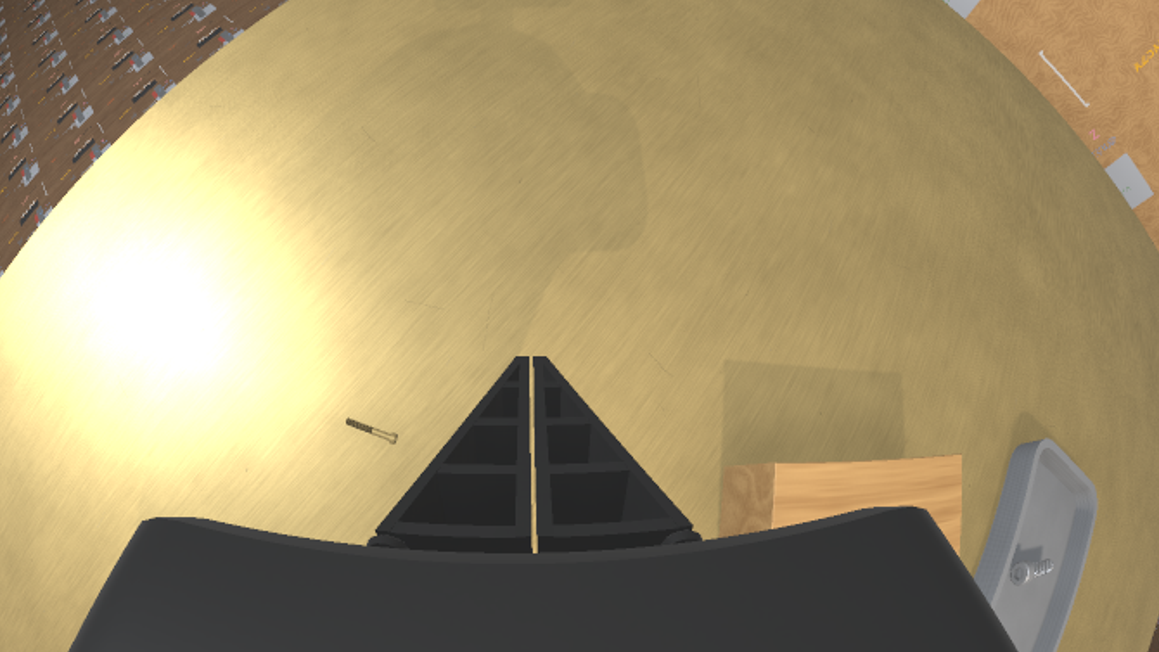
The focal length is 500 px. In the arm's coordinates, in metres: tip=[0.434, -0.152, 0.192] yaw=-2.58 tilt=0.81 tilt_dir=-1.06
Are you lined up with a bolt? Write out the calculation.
Bolt: pixel (372, 431)
Going straight down, the gripper lands at: (518, 423)
Gap right in the image ≈ -0.058 m
Gap up in the image ≈ -0.005 m
Image right, in the arm's axes = (cos(yaw), sin(yaw)) = (cos(-2.58), sin(-2.58)) = (-0.846, -0.533)
Image up, in the arm's axes = (-sin(yaw), cos(yaw)) = (0.533, -0.846)
Move = gap right × image right + gap up × image up = -0.058 × (-0.846, -0.533) + (-0.005) × (0.533, -0.846) = (0.046, 0.035) m
Goal = tip + move = (0.434, -0.152) + (0.046, 0.035) = (0.480, -0.117) m
Distance to move = √(0.046² + 0.035²) = 0.058 m
Lined up (within 0.02 m)? 0.058 ≥ 0.02, so no
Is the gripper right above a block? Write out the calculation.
Block: pixel (839, 492)
Going straight down, the gripper lands at: (518, 423)
Gap right in the image ≈ 0.114 m
Gap up in the image ≈ -0.037 m
Image right, in the arm's axes = (cos(yaw), sin(yaw)) = (cos(-2.58), sin(-2.58)) = (-0.846, -0.533)
Image up, in the arm's axes = (-sin(yaw), cos(yaw)) = (0.533, -0.846)
Move = gap right × image right + gap up × image up = 0.114 × (-0.846, -0.533) + (-0.037) × (0.533, -0.846) = (-0.116, -0.029) m
Goal = tip + move = (0.434, -0.152) + (-0.116, -0.029) = (0.318, -0.181) m
Distance to move = √((-0.116)² + (-0.029)²) = 0.120 m
Lined up (within 0.02 m)? 0.120 ≥ 0.02, so no
